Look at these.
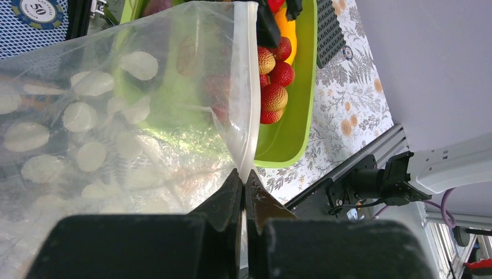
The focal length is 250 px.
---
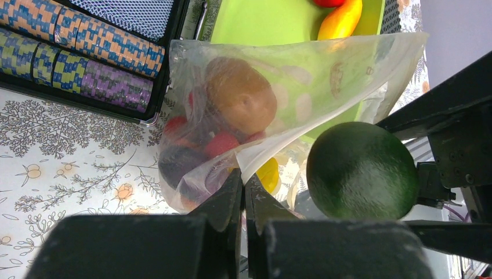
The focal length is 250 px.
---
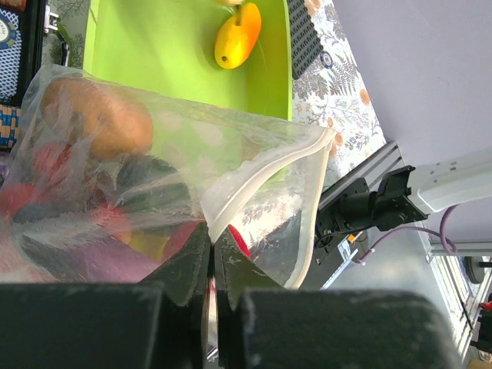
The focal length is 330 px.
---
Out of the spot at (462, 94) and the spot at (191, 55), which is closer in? spot at (191, 55)
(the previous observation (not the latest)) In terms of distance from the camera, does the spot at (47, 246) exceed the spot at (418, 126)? no
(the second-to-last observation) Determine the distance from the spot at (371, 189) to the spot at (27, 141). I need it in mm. 327
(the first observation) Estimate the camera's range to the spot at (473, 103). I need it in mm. 603
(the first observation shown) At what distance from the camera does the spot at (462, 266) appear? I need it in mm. 859
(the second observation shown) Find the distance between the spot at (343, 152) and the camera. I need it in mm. 139
